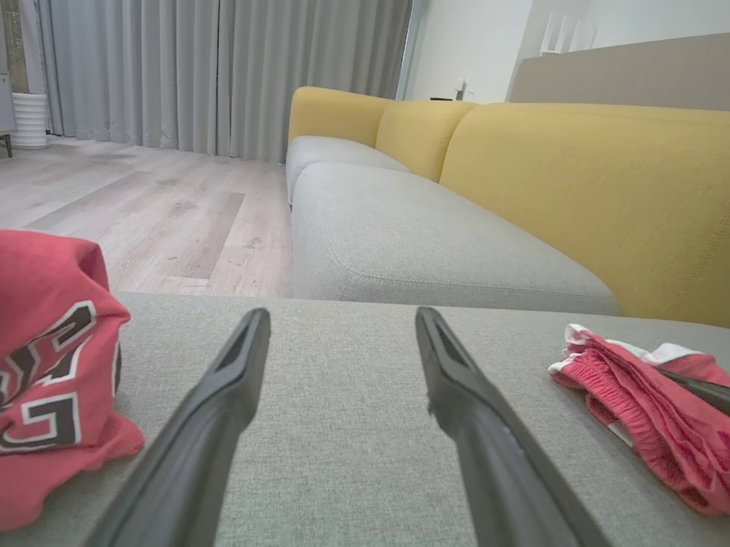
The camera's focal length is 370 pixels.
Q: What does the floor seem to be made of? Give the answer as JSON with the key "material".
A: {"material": "wood or wood-look planks"}
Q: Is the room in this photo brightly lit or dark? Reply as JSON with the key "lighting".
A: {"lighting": "bright"}
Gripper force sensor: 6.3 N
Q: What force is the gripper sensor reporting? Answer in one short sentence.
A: The gripper force sensor reads 6.3 N.
Q: Tell me the distance from the viewpoint to pixel (638, 156). Roughly is fine. Don't use digits.
A: Seventy-six centimetres.
Q: camera to the yellow backrest at (614, 198) distance pls
Roughly is fine. Don't use digits.
A: Eighty centimetres.
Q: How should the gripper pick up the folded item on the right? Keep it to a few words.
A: Pinch gently, keep it folded
